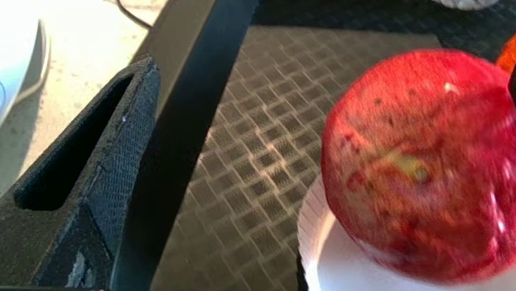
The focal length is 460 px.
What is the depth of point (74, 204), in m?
0.075
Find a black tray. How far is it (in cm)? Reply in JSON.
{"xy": [299, 5], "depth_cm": 29.0}
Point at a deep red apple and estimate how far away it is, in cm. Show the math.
Pixel: (435, 186)
Edges: (391, 58), (465, 282)
Size in the image = √((465 − 391)² + (282 − 58)²) = 236 px
Physical size ≈ 6.9 cm
Depth = focal length × physical size ÷ size in the image = 460 × 6.9 ÷ 236 = 13.4 cm
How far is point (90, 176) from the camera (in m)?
0.080
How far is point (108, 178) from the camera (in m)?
0.087
